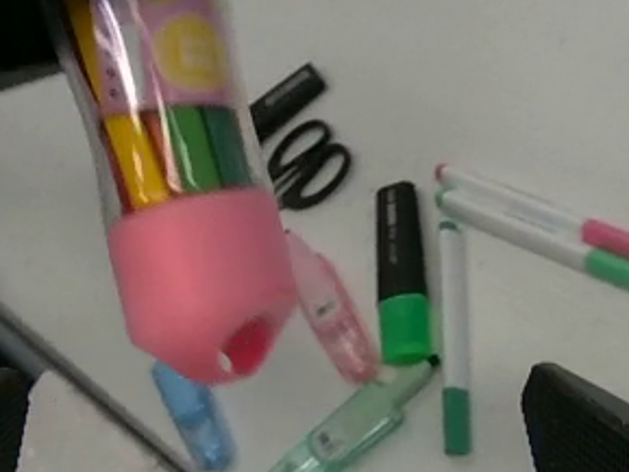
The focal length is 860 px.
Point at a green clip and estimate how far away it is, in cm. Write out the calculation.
Pixel: (342, 442)
Endpoints: (330, 413), (365, 452)
Size in pixels = sqrt((365 - 330)^2 + (452 - 413)^2) = 52 px
True size ≈ 2.6 cm
Distance = focal length * true size / size in pixels = 860 * 2.6 / 52 = 43.0 cm
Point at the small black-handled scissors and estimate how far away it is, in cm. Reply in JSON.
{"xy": [310, 164], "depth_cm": 52.6}
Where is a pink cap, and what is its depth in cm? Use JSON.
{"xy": [201, 275], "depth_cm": 18.7}
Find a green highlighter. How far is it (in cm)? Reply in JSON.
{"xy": [401, 272], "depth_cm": 44.5}
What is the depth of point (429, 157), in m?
0.486
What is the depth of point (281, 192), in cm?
53.2
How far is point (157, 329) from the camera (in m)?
0.189
